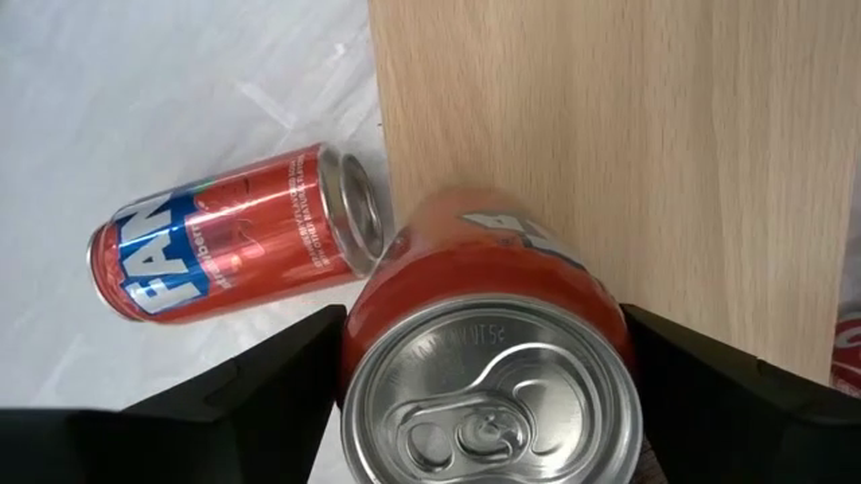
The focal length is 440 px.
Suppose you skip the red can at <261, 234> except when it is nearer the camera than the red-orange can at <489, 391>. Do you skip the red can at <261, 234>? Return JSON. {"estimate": "yes"}
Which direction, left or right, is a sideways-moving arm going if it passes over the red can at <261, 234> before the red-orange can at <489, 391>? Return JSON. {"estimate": "right"}
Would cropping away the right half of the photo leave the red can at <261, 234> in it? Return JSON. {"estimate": "yes"}
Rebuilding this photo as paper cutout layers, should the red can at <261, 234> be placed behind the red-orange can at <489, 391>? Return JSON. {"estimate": "yes"}
